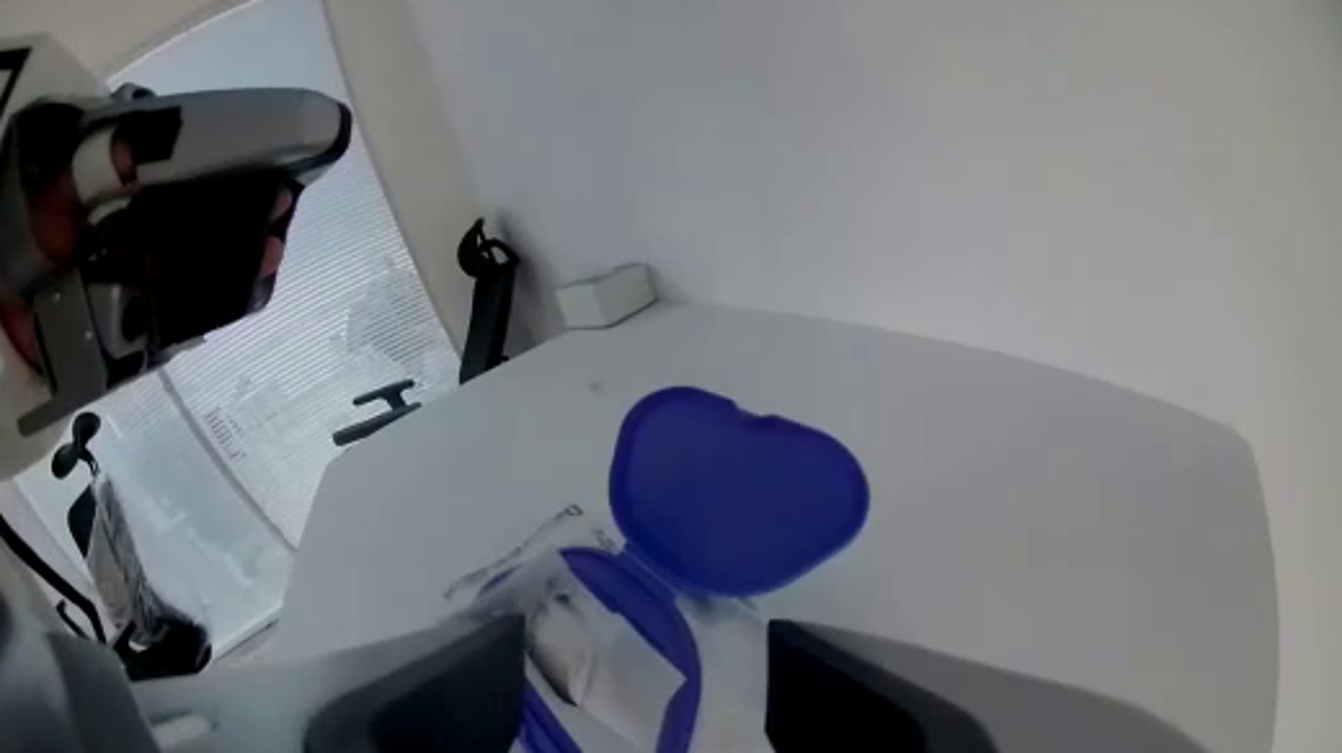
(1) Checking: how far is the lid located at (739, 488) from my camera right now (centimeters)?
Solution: ~14.1 cm
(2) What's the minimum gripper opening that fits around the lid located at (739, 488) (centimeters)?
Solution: ~6.9 cm
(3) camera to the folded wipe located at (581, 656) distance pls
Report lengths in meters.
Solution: ~0.124 m
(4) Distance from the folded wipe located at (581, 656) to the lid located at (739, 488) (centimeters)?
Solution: ~8.3 cm
